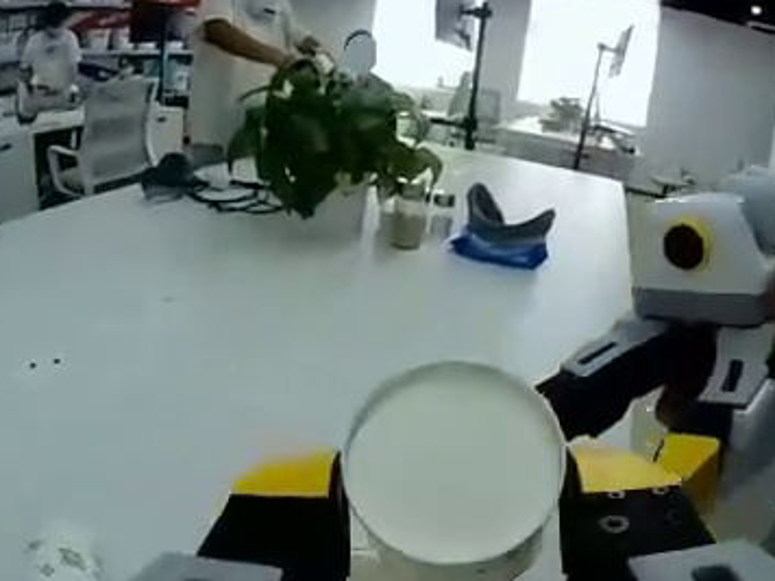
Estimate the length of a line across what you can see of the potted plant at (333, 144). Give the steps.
True size ≈ 29.7 cm
Opposite edges: (282, 206), (385, 83)
Size in the image = √((385 - 282)² + (206 - 83)²) = 160 px
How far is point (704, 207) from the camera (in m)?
0.201
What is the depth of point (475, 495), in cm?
8.5
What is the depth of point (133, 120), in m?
1.956
